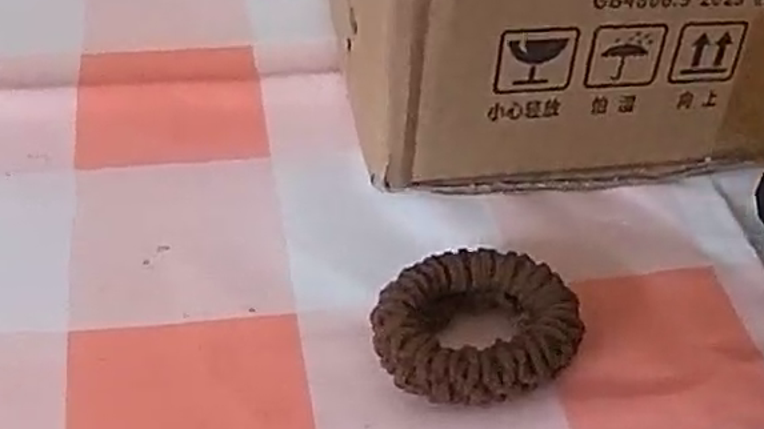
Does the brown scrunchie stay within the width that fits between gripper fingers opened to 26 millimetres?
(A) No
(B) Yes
A
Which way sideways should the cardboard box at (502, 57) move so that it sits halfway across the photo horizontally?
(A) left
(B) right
A
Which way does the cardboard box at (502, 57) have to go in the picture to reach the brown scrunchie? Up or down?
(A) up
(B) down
B
